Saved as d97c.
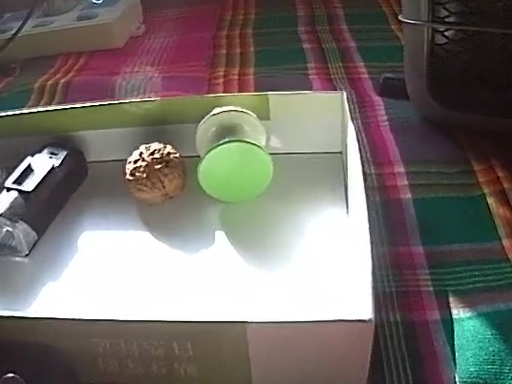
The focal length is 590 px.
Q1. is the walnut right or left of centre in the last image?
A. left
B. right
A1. A. left

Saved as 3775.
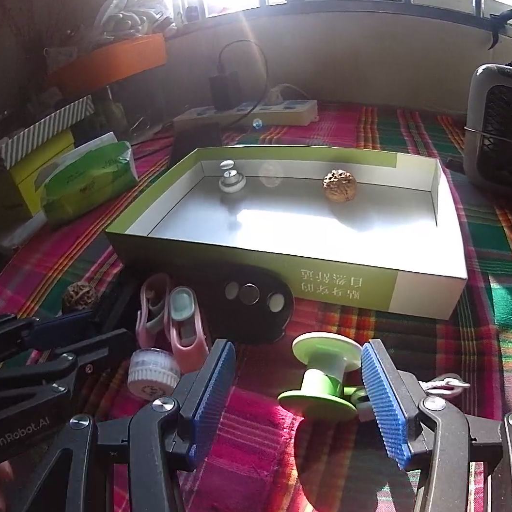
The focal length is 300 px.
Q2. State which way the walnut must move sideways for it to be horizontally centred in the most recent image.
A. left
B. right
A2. A. left

